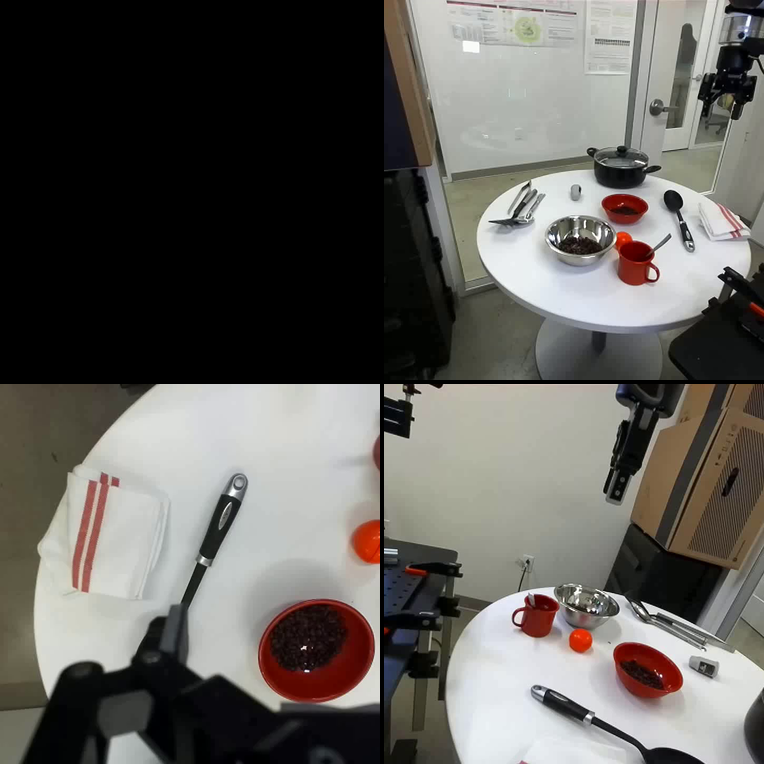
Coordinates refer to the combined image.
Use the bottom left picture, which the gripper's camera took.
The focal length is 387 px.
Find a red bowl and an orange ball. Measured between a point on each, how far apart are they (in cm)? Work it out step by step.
Red bowl: at (352, 670), depth ≈ 58.1 cm
Orange ball: at (375, 541), depth ≈ 49.9 cm
Offset in the image plane ≈ 18.6 cm
Depth offset = 58.1 - 49.9 = 8.2 cm
Distance = sqrt(offset in the image plane^2 + depth offset^2) = sqrt(18.6^2 + 8.2^2) = 20.3 cm
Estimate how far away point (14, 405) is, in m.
1.244
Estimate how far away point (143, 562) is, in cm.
48.9
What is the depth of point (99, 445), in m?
0.498
